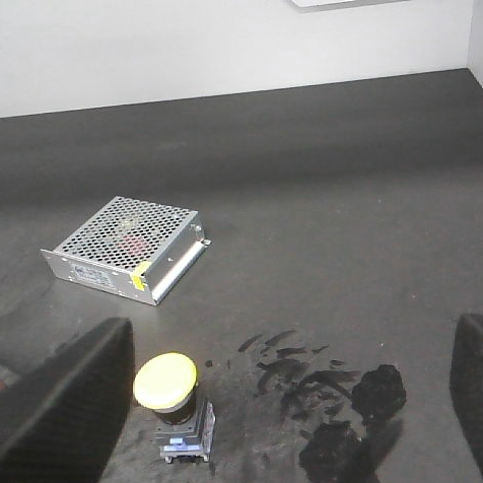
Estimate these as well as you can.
**Question:** How much further along its pointing direction must the tool tip go to reach the level of the yellow-capped button? Report lengths in millimetres.
**Answer:** 157 millimetres

**Question:** With depth held fixed, what translation aligns the gripper with the yellow-capped button? Report lengths in millimetres.
**Answer:** left by 77 millimetres and down by 130 millimetres

